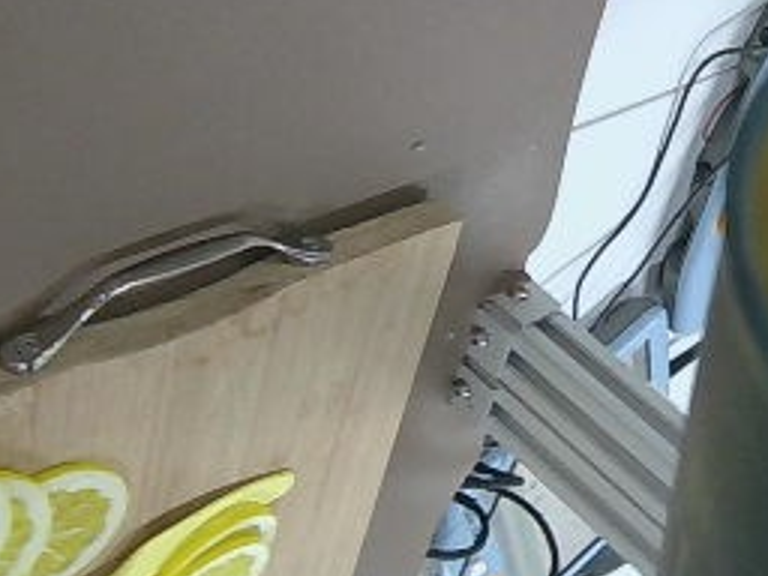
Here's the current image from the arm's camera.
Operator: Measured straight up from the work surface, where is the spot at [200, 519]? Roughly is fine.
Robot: 2 centimeters
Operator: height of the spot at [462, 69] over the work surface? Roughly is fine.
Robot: 0 centimeters
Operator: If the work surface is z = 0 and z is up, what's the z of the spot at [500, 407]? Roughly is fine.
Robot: 3 centimeters
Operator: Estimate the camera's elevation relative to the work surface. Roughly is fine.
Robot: 27 centimeters
